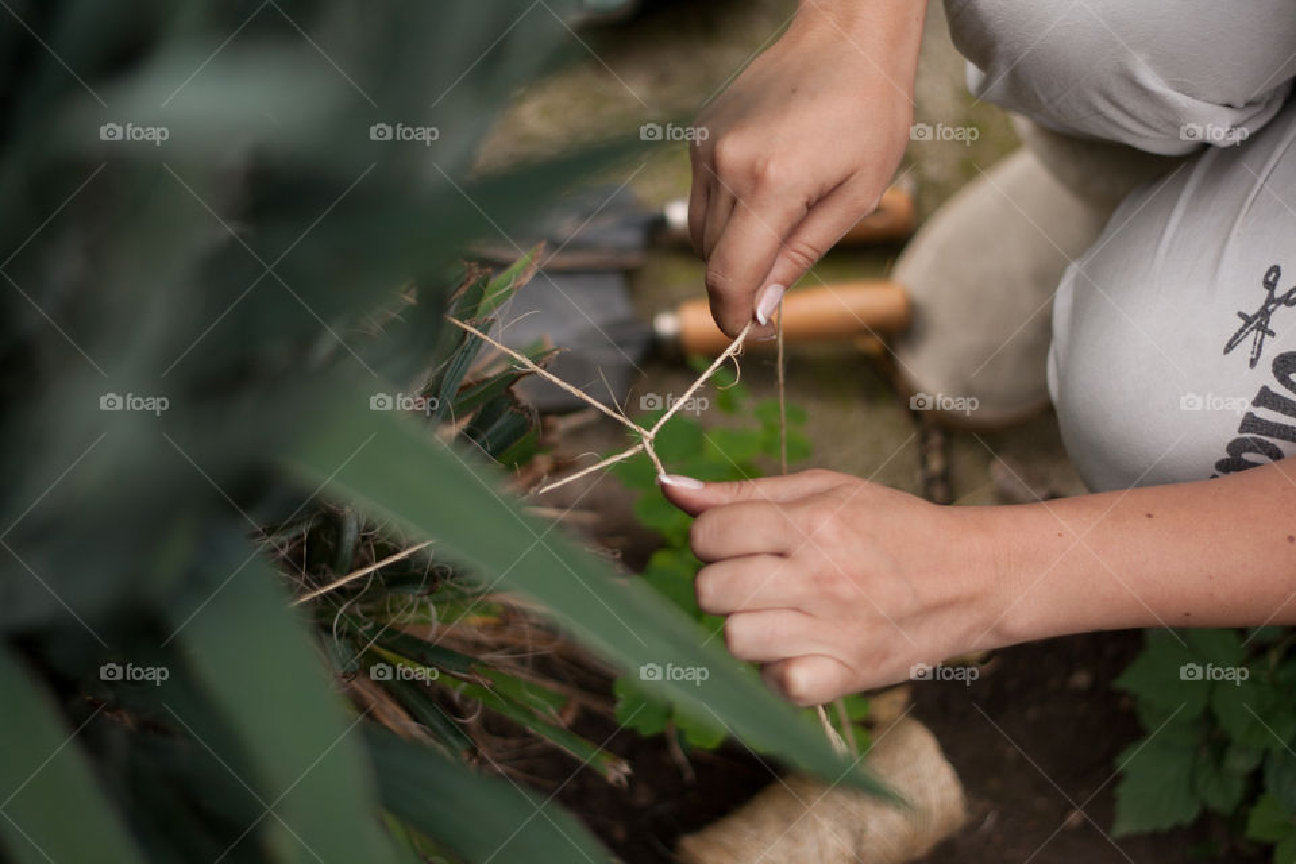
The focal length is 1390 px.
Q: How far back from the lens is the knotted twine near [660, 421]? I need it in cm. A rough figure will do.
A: Estimated at 42cm.
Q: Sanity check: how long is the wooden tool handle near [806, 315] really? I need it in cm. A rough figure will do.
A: 11cm end to end.
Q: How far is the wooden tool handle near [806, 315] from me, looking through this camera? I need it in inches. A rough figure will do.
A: Estimated at 25in.
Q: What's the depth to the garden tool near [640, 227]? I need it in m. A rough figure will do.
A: About 0.67m from the camera.
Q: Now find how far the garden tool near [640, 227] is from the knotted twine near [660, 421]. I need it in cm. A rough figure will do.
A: That's roughly 26cm.
